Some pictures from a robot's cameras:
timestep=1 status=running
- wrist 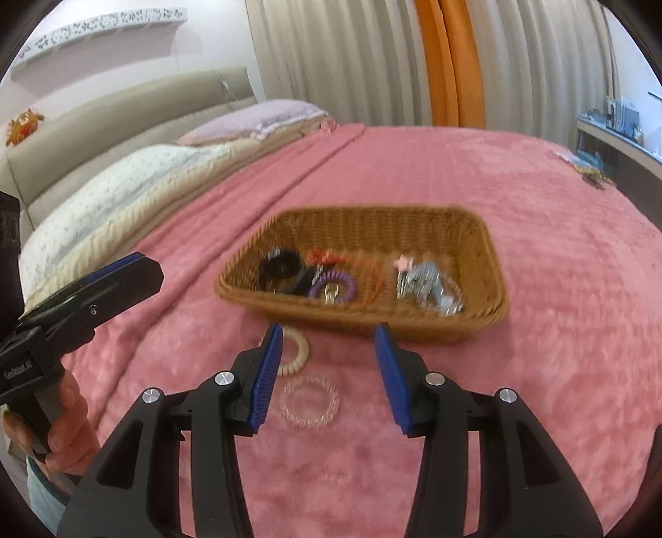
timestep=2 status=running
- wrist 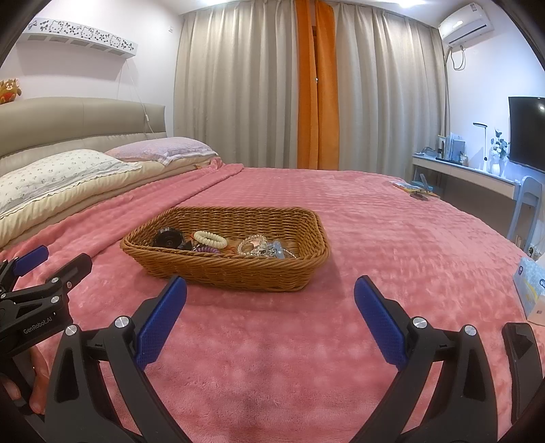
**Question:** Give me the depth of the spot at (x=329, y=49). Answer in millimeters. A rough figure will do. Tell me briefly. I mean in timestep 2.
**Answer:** Estimated at 1559 millimeters.

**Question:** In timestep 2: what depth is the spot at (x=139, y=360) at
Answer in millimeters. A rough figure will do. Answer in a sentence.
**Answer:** That's 51 millimeters.

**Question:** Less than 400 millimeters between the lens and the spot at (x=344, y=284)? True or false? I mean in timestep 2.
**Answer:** true

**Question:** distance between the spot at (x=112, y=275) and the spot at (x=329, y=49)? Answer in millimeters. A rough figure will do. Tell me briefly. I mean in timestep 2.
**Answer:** About 2419 millimeters, straight-line.

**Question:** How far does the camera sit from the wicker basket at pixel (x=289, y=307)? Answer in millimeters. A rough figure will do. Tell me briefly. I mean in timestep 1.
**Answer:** 213 millimeters from the camera.

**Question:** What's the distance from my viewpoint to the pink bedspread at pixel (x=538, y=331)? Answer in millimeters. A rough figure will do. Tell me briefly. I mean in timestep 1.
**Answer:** Maybe 192 millimeters.

